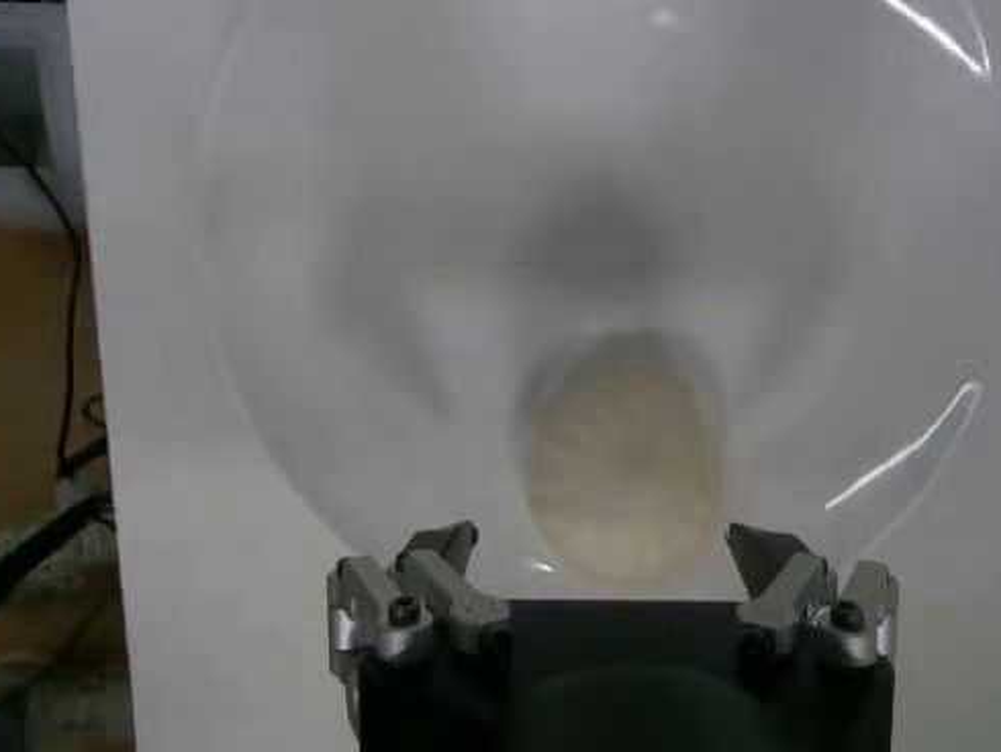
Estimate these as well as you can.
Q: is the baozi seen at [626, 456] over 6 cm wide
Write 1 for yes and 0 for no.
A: 1
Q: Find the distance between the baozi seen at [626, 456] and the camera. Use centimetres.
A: around 28.2 cm
